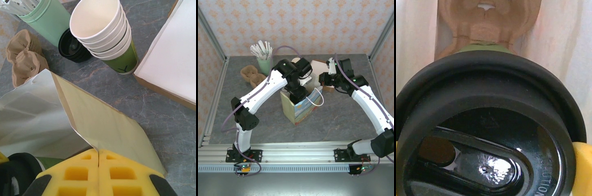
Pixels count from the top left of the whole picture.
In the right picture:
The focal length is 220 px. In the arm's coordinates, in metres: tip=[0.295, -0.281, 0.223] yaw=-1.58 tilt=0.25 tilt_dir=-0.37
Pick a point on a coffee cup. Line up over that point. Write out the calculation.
Coffee cup: pixel (486, 116)
Going straight down, the gripper lands at: (485, 153)
Gap right in the image ≈ 0.000 m
Gap up in the image ≈ 0.022 m
Image right, in the arm's axes = (cos(yaw), sin(yaw)) = (cos(-1.58), sin(-1.58)) = (-0.009, -1.000)
Image up, in the arm's axes = (-sin(yaw), cos(yaw)) = (1.000, -0.009)
Move = gap right × image right + gap up × image up = 0.000 × (-0.009, -1.000) + 0.022 × (1.000, -0.009) = (0.022, 0.000) m
Target = tip + move = (0.295, -0.281) + (0.022, 0.000) = (0.317, -0.281) m
Length of the move = √(0.022² + 0.000²) = 0.022 m
Lined up before the move (within 0.02 m)? 0.022 ≥ 0.02, so no
